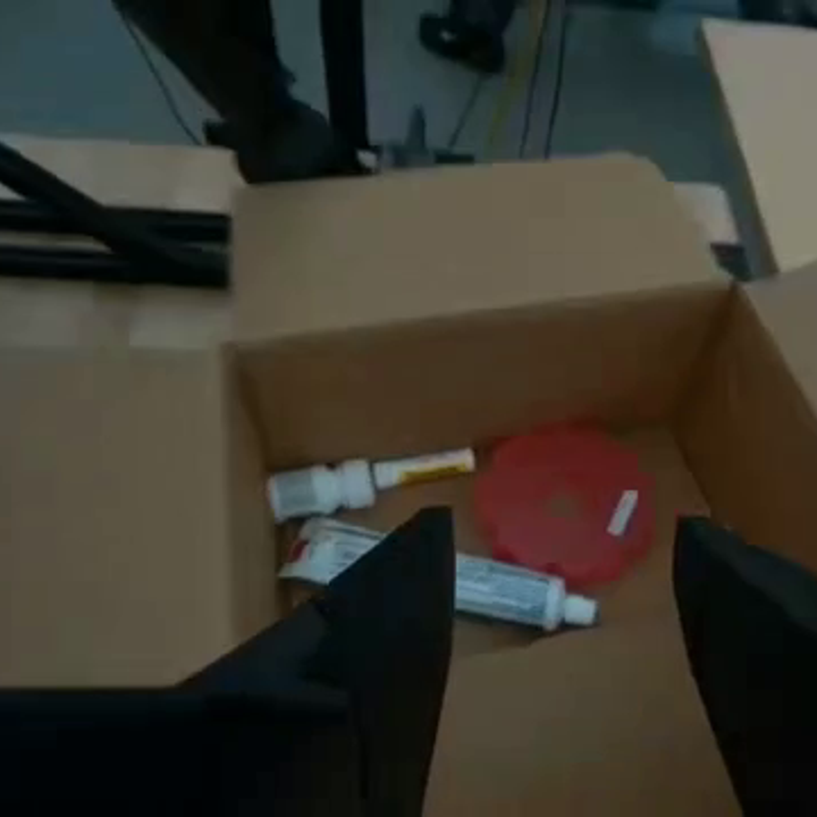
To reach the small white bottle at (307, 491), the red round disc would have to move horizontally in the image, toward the left.
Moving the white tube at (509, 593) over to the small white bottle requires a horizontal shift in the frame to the left.
